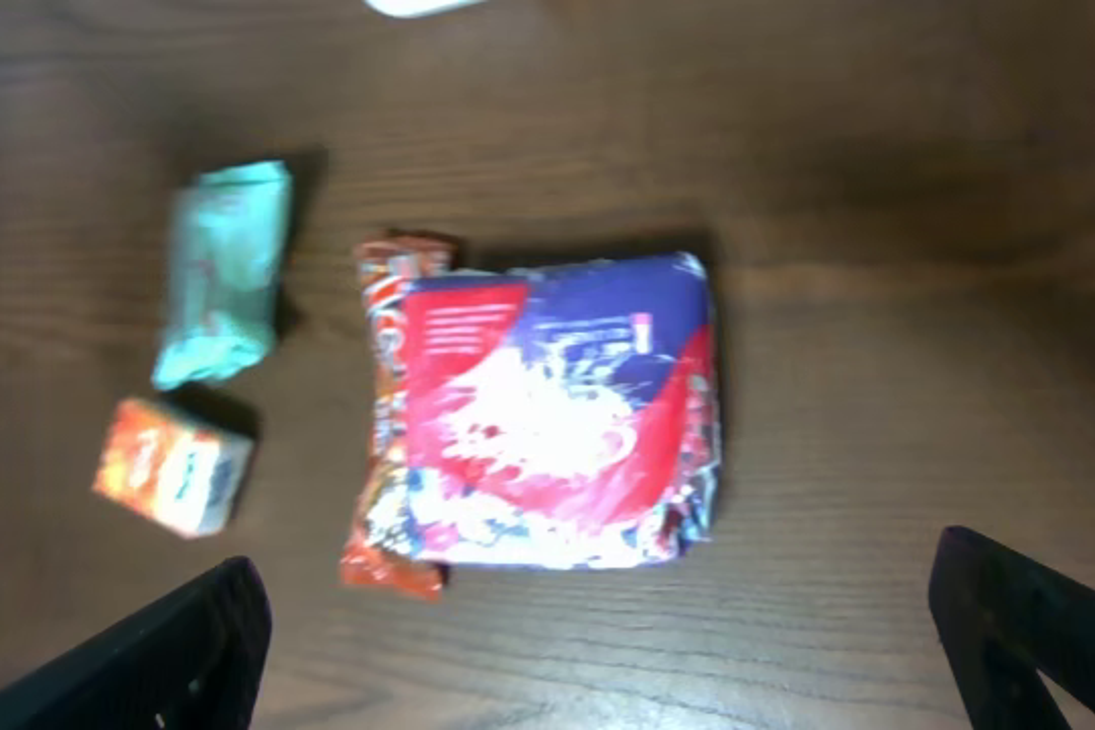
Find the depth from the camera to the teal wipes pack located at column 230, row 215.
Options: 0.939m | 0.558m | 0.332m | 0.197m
0.332m
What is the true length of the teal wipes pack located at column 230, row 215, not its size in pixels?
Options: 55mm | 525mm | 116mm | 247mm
116mm
